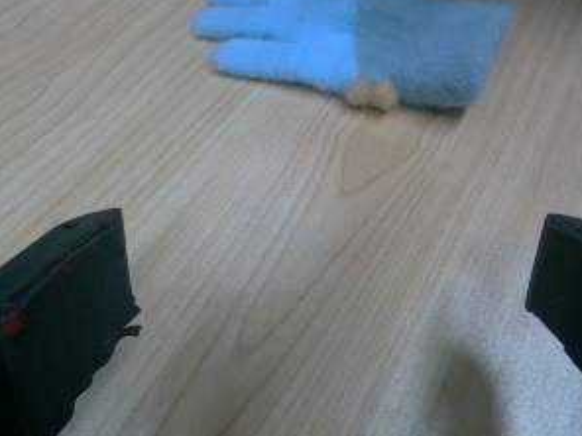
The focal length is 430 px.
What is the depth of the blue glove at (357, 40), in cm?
18.1
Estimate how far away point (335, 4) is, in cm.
17.6
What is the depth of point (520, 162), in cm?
14.5
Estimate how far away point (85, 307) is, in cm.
7.4
